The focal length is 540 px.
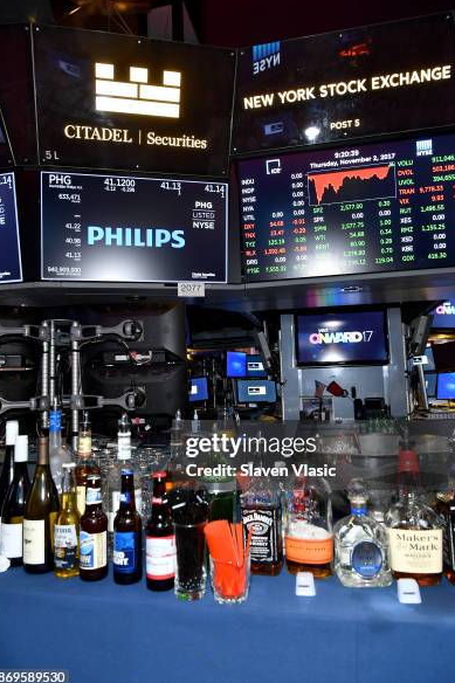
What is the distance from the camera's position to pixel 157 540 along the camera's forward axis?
1.39 meters

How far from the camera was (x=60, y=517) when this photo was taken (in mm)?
1573

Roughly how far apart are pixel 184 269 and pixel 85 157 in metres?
0.61

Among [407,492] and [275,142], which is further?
[275,142]

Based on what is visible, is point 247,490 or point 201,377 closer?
point 247,490

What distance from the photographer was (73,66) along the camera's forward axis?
217 centimetres

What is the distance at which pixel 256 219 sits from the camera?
93.8 inches

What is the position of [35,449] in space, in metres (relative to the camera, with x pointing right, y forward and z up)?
(-0.74, 2.08, -0.42)

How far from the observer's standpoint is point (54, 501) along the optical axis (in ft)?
5.50

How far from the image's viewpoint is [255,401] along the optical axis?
838 cm

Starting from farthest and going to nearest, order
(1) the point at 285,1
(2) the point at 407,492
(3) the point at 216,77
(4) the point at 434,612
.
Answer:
1. (1) the point at 285,1
2. (3) the point at 216,77
3. (2) the point at 407,492
4. (4) the point at 434,612

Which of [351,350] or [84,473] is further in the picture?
[351,350]

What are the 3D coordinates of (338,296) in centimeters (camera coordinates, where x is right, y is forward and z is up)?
(54, 263, 22)

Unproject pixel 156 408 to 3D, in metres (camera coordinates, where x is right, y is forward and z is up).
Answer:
(-0.31, 2.31, -0.29)

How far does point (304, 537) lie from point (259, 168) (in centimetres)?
158

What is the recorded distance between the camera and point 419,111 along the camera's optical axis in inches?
86.5

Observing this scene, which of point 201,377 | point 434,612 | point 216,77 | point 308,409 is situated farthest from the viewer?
point 201,377

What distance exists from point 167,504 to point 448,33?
208 centimetres

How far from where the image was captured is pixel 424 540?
1.37 m

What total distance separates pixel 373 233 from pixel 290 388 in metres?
1.62

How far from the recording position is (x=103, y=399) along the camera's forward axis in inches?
89.6

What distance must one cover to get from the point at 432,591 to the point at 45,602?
984mm

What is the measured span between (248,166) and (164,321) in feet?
2.56
